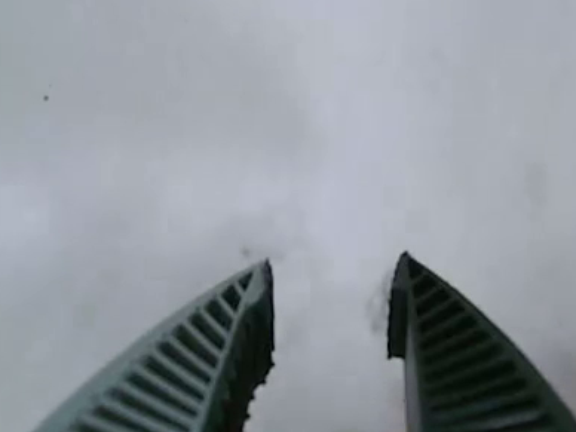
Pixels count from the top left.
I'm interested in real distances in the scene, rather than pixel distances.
How far does the spot at pixel (321, 343) sit from the spot at pixel (365, 420)? That's roughly 2.7 cm.
Let me know the depth of the spot at pixel (79, 36). Roughly 16.1 cm.
If I'm looking through this camera, how far away is the spot at pixel (224, 299)? Maybe 12.4 cm.
